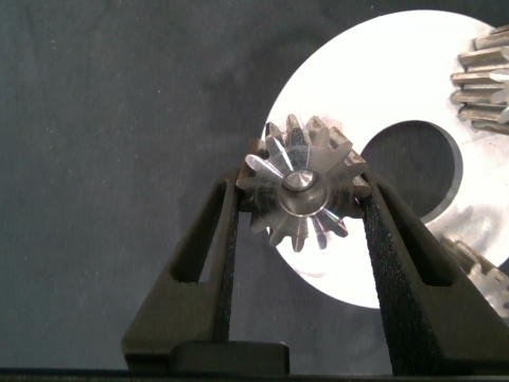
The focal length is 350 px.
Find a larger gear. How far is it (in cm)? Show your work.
Location: (302, 184)
Edge pixels: (269, 227), (340, 134)
Size in the image = √((340 - 269)² + (227 - 134)²) = 117 px
Physical size ≈ 4.0 cm
Distance = focal length × physical size / size in the image = 350 × 4.0 / 117 = 12.0 cm
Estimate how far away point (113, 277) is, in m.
0.17
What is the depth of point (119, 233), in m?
0.17
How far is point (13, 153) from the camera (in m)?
0.15
